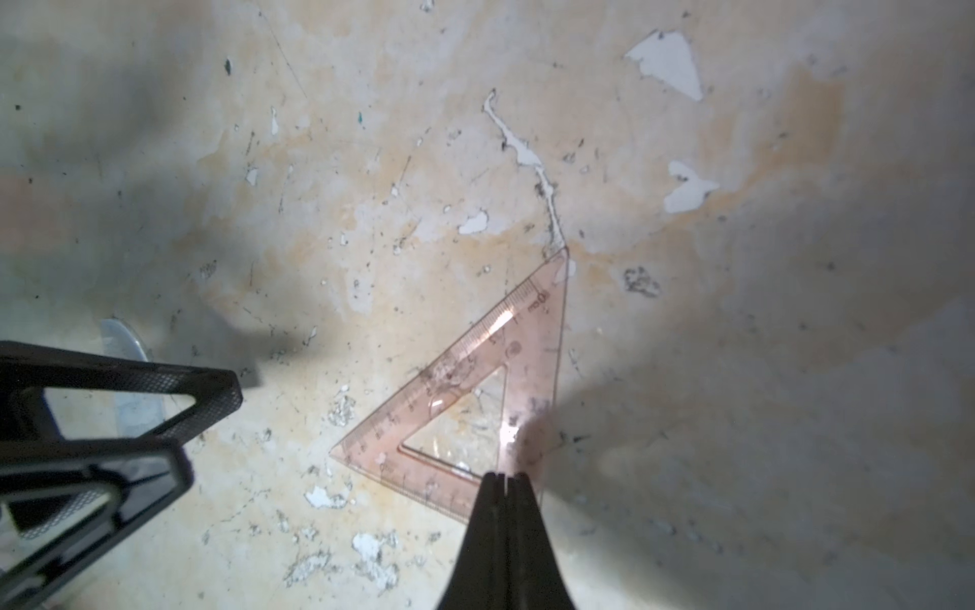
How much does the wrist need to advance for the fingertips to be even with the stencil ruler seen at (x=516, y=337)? 2.7 cm
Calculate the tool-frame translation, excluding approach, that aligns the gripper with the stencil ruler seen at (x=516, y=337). 0.4 cm right / 3.0 cm up
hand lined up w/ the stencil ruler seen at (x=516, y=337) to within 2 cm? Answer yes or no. no
